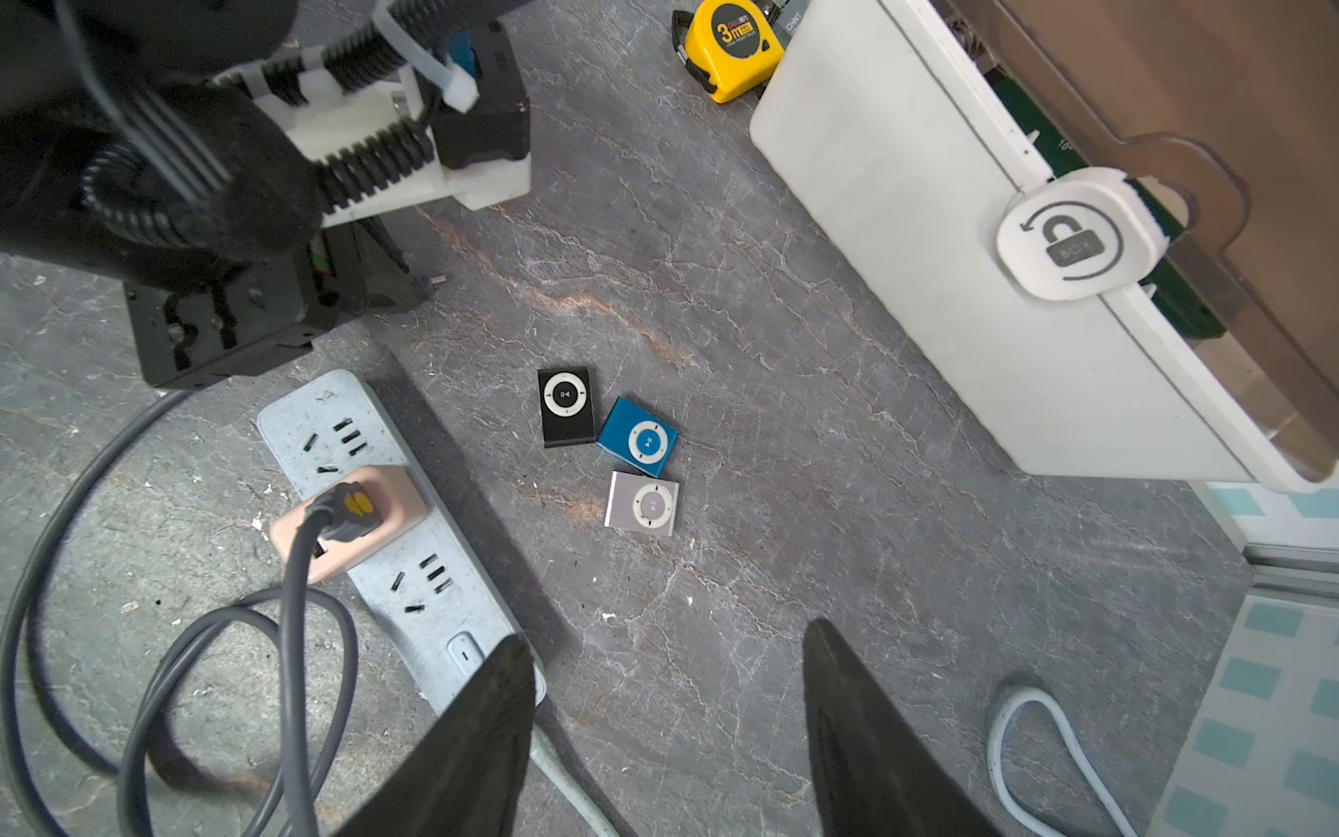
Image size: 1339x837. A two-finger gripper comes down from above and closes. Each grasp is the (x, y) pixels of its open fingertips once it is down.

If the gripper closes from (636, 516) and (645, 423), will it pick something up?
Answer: No

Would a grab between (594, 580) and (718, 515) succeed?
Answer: No

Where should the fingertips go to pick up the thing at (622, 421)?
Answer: [[584, 490], [640, 391]]

